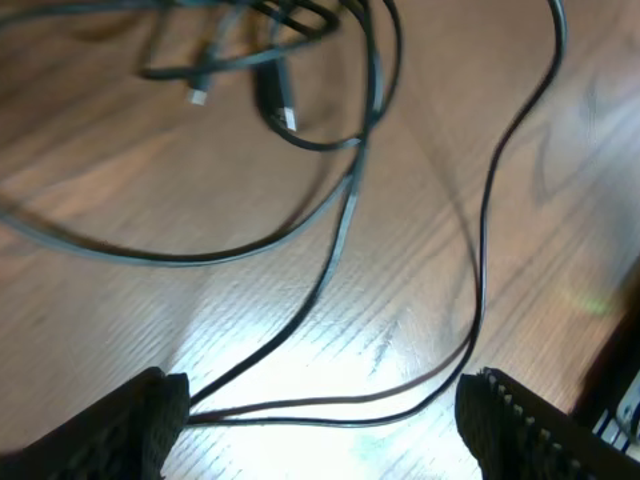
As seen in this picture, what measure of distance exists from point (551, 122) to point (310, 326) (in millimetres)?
255

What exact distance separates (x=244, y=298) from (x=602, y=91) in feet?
1.148

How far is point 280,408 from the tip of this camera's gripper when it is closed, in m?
0.185

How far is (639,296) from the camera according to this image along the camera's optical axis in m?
0.406

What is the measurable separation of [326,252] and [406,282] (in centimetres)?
6.4

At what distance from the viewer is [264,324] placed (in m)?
0.258

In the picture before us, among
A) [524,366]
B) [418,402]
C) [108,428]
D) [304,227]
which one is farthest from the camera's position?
[524,366]

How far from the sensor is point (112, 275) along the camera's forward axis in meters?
0.223

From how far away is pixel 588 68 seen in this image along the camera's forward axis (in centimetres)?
36.0

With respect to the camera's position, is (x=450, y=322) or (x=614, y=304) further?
(x=614, y=304)

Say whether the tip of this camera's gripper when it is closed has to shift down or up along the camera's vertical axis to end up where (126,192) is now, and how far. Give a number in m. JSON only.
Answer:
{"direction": "up", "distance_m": 0.058}

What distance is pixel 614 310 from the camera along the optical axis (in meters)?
0.392

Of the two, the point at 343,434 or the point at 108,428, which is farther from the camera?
the point at 343,434

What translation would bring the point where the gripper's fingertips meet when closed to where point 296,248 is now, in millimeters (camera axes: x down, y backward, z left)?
(-29, -169, 14)

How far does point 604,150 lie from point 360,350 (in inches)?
11.15

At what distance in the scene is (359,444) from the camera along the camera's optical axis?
28.9 centimetres

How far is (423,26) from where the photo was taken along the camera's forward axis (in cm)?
29.2

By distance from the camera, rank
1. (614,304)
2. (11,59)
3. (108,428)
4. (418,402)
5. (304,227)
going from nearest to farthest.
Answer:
(108,428) → (11,59) → (304,227) → (418,402) → (614,304)

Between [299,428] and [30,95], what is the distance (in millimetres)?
234

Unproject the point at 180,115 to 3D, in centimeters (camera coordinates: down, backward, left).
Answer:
(-6.7, -23.3, 7.5)

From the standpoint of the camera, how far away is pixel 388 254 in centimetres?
29.0

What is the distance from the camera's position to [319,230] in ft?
0.882

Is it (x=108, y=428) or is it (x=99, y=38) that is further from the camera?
(x=99, y=38)

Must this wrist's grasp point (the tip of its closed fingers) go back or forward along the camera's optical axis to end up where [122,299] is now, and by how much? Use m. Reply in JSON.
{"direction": "forward", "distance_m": 0.131}

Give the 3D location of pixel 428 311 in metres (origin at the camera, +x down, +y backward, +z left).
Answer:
(0.051, -0.307, -0.077)

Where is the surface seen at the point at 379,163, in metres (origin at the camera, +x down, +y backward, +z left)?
(-0.050, -0.284, -0.039)

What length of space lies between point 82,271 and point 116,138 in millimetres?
70
